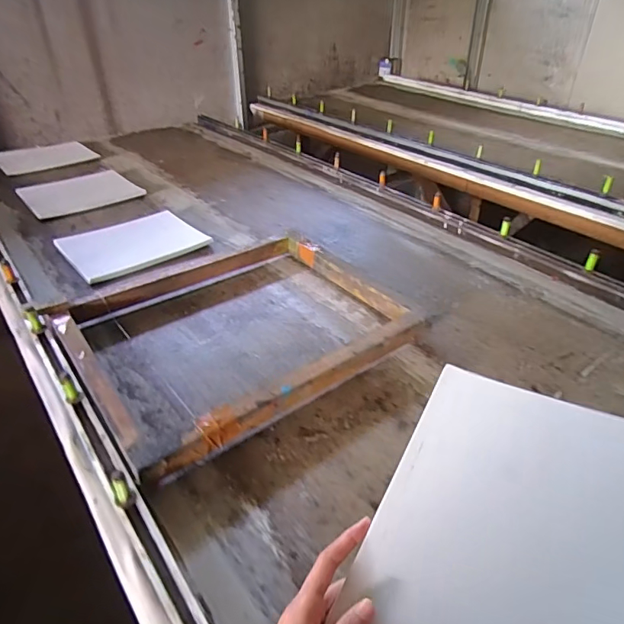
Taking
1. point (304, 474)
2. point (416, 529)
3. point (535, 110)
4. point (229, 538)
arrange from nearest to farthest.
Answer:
point (416, 529) → point (229, 538) → point (304, 474) → point (535, 110)

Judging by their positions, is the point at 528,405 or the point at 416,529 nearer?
the point at 416,529

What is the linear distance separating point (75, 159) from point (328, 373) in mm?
1372

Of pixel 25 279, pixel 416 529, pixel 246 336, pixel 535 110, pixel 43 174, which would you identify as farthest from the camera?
pixel 535 110

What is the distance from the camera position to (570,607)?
306 millimetres

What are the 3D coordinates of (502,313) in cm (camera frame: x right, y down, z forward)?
(34.9, 0.2, 86.6)

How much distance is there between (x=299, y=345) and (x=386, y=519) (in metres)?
0.46

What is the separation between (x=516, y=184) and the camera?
1.36 meters

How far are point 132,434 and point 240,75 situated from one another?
230.5 cm

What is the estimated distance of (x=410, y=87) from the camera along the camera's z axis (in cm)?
236.6

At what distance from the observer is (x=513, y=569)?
32.5 centimetres

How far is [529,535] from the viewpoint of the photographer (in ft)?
1.10

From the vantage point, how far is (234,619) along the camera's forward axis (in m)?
0.45

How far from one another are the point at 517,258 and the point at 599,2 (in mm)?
1838

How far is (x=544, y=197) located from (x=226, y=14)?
1846 mm

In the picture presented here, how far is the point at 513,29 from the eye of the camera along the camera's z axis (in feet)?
7.74

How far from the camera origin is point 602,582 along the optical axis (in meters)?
0.31

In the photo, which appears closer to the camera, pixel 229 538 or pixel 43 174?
pixel 229 538

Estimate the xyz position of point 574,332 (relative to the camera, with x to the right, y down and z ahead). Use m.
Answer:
(0.451, 0.036, 0.813)

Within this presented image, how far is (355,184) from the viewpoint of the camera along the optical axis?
4.364 ft

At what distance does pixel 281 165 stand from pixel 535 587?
1.37 metres

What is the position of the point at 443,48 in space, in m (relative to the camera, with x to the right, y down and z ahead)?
(0.709, -1.419, 2.545)
